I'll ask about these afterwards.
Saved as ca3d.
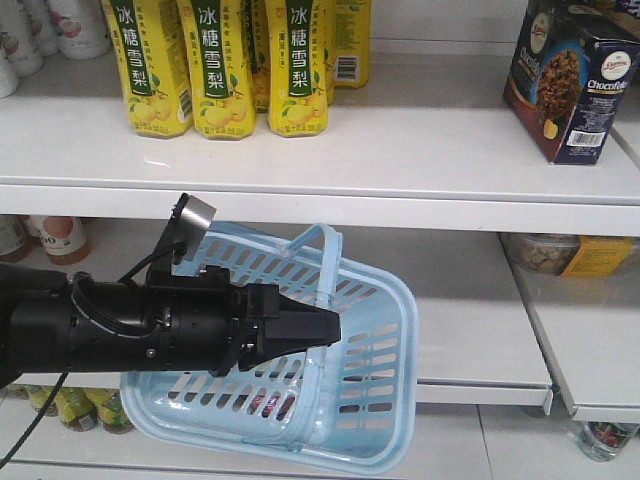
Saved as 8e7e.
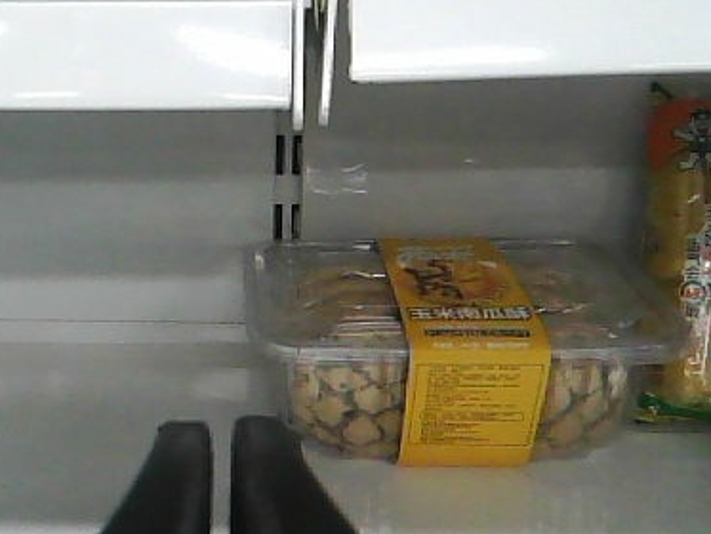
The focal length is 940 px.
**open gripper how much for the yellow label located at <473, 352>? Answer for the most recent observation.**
I'd say 7.1 cm.

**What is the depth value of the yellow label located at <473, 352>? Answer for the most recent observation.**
Depth: 49.3 cm.

